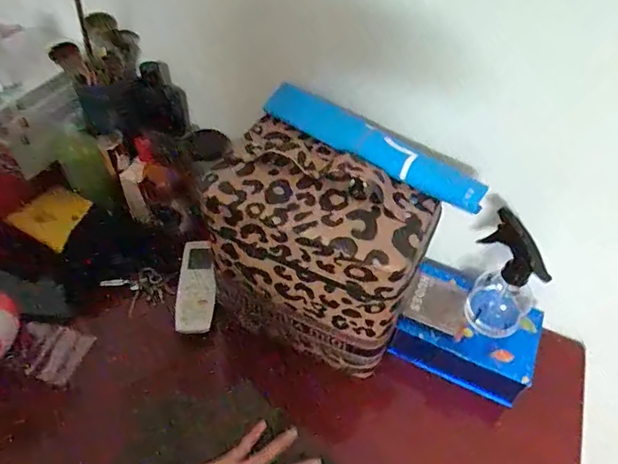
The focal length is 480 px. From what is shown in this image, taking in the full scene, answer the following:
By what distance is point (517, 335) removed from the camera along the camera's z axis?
60.1cm

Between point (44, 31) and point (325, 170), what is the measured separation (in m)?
0.57

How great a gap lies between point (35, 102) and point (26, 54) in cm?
6.2

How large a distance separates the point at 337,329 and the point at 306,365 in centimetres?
10.6

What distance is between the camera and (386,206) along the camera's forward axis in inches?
19.60

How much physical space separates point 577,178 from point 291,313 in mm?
550

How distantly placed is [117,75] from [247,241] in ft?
1.11

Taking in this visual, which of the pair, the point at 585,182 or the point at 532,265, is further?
the point at 585,182

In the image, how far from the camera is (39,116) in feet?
2.20

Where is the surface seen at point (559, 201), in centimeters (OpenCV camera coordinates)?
(43.2, -5.2, 82.3)

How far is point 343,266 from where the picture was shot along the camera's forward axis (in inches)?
18.28

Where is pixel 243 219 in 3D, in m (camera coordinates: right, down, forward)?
(-0.066, -0.012, 0.495)

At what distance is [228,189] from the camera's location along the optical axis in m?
0.51

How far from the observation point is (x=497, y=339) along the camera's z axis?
59.9cm

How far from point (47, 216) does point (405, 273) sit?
1.686 ft

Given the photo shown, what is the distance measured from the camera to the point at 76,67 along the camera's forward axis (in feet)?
2.17

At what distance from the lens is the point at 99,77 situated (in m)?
0.68

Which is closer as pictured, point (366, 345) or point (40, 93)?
point (366, 345)

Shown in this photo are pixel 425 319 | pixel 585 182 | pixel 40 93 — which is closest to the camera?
pixel 425 319

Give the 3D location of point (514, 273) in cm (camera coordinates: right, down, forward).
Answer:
(23.4, 4.8, 54.2)

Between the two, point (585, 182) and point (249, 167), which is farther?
point (585, 182)

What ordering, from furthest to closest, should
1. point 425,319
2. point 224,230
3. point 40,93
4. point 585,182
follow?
point 585,182 > point 40,93 > point 425,319 > point 224,230

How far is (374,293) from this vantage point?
0.48 metres
